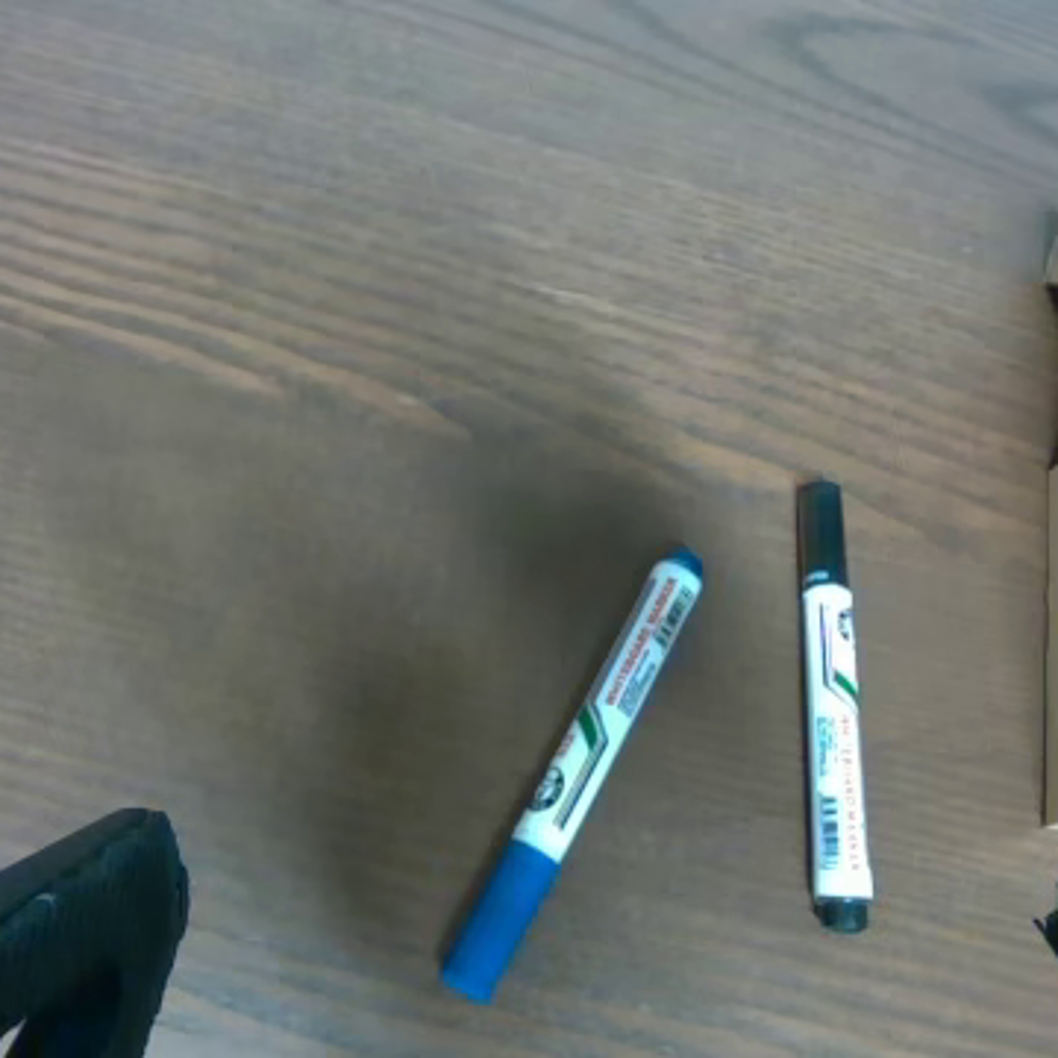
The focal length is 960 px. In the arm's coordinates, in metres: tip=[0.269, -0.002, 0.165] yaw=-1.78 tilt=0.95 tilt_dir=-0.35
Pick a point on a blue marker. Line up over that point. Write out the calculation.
Blue marker: at (521, 883)
Spot straight below the gripper: (479, 961)
Gap right in the image ≈ 0.009 m
Gap up in the image ≈ 0.018 m
Image right, in the arm's axes = (cos(yaw), sin(yaw)) = (cos(-1.78), sin(-1.78)) = (-0.208, -0.978)
Image up, in the arm's axes = (-sin(yaw), cos(yaw)) = (0.978, -0.208)
Move = gap right × image right + gap up × image up = 0.009 × (-0.208, -0.978) + 0.018 × (0.978, -0.208) = (0.016, -0.013) m
Goal = tip + move = (0.269, -0.002) + (0.016, -0.013) = (0.285, -0.015) m
Length of the move = √(0.016² + (-0.013)²) = 0.021 m
Already lined up (within 0.02 m)? 0.021 ≥ 0.02, so no
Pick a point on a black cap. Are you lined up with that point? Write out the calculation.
Black cap: at (821, 498)
Spot straight below the gripper: (479, 961)
Gap right in the image ≈ 0.103 m
Gap up in the image ≈ 0.144 m
Image right, in the arm's axes = (cos(yaw), sin(yaw)) = (cos(-1.78), sin(-1.78)) = (-0.208, -0.978)
Image up, in the arm's axes = (-sin(yaw), cos(yaw)) = (0.978, -0.208)
Move = gap right × image right + gap up × image up = 0.103 × (-0.208, -0.978) + 0.144 × (0.978, -0.208) = (0.119, -0.131) m
Goal = tip + move = (0.269, -0.002) + (0.119, -0.131) = (0.388, -0.133) m
Length of the move = √(0.119² + (-0.131)²) = 0.177 m
Lined up (within 0.02 m)? 0.177 ≥ 0.02, so no
